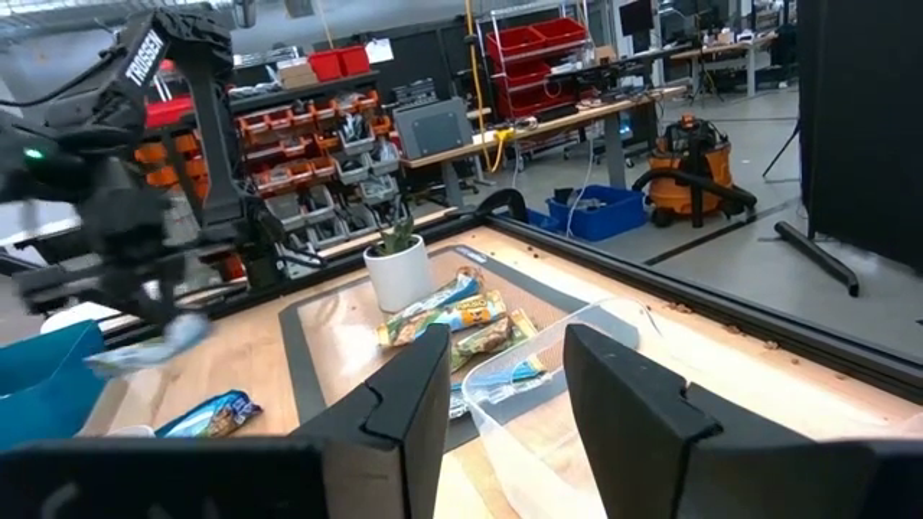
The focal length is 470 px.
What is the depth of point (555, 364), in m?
0.38
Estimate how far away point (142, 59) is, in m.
0.53
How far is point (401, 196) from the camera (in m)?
2.43
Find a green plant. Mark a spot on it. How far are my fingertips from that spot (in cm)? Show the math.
Where the fingertips would meet: at (509, 343), depth ≈ 10.9 cm
Green plant: at (395, 244), depth ≈ 56.6 cm
Forward = object depth - fingertip depth = 56.6 - 10.9 = 45.7 cm
Right of the fingertips ≈ -9.3 cm
Down from the fingertips ≈ -4.1 cm
Distance = sqrt(forward^2 + right^2 + down^2) = sqrt(45.7^2 + (-9.3)^2 + (-4.1)^2) = 46.8 cm
